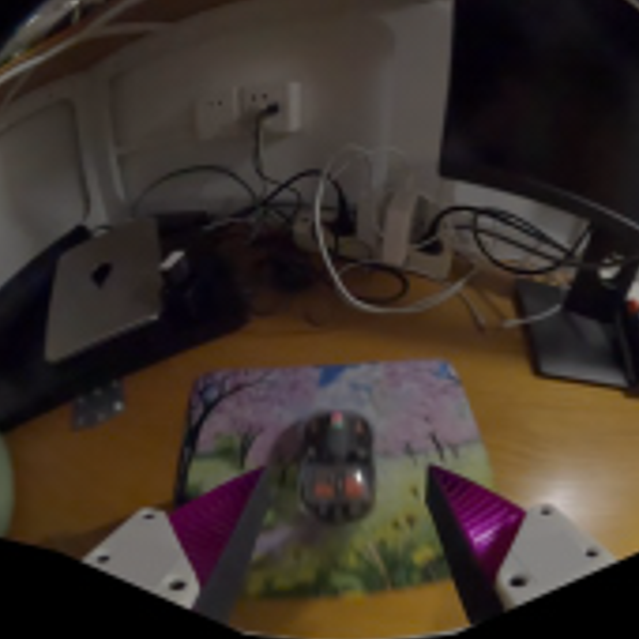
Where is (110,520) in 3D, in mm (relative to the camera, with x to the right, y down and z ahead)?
(-189, 166, 198)

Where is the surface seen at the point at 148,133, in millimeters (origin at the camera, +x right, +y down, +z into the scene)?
(-352, -381, 511)

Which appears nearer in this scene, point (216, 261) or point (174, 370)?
point (174, 370)

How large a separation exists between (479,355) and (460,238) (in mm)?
211

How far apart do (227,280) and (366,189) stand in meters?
0.208

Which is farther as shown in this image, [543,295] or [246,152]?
[246,152]

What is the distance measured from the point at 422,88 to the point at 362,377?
42.2 centimetres

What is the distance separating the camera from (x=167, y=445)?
261 mm

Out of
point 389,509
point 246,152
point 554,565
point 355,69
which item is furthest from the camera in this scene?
point 246,152

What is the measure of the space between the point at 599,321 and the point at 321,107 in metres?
0.536

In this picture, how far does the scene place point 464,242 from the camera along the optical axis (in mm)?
459

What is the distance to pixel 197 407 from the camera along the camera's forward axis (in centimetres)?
29.0

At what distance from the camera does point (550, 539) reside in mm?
62

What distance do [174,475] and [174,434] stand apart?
1.67 inches

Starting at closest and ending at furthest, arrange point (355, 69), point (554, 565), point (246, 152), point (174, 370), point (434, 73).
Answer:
point (554, 565), point (174, 370), point (434, 73), point (355, 69), point (246, 152)

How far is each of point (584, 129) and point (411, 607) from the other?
0.397m

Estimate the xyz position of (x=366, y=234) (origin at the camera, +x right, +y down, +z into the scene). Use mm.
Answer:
(61, -114, 426)

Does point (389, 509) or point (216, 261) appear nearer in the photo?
point (389, 509)

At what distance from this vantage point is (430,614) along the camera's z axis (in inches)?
5.80

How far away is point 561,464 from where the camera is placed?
225 mm

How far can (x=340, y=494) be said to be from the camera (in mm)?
193

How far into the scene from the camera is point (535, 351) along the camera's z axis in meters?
0.324

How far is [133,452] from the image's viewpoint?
25.2 cm
